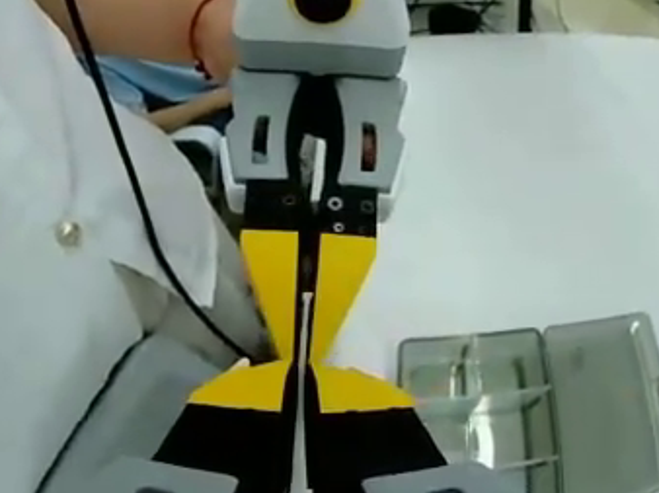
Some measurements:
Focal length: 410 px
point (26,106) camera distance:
14.5 cm
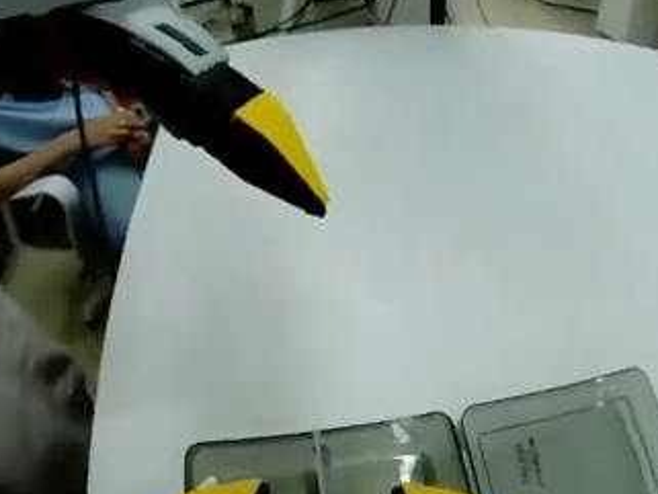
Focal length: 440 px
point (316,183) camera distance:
15.0 cm
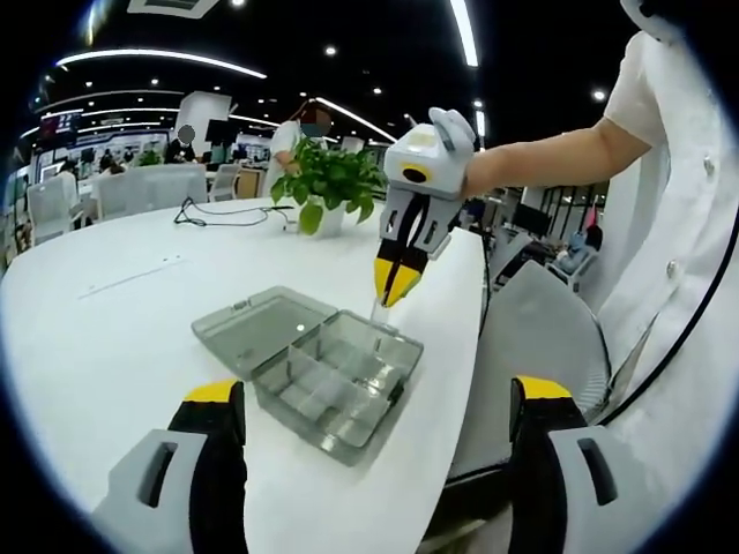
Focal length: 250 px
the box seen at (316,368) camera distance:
21.2 cm
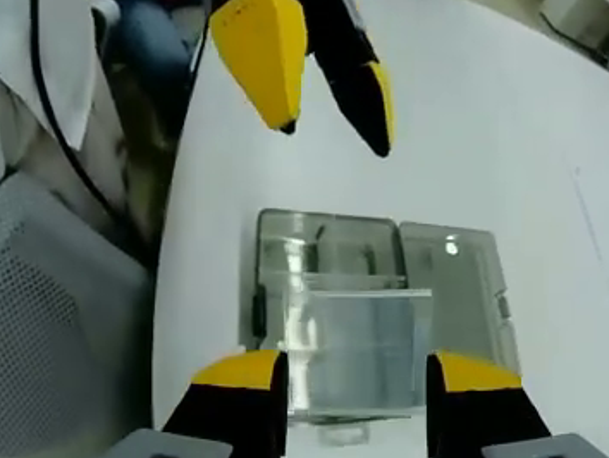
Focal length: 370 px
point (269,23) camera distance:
9.2 cm
